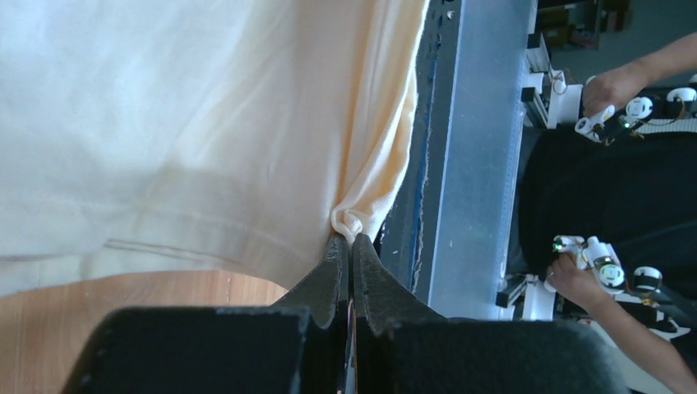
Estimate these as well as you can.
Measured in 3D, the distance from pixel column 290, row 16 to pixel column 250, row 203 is 3.5 inches.
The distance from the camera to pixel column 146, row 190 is 5.6 inches.
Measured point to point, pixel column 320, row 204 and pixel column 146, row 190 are 2.7 inches apart.
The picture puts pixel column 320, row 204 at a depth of 5.9 inches.
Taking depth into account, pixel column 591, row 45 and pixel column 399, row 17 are 226.1 inches apart.
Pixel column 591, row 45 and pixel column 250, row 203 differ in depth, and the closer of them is pixel column 250, row 203.
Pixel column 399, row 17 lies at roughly 5.7 inches from the camera.
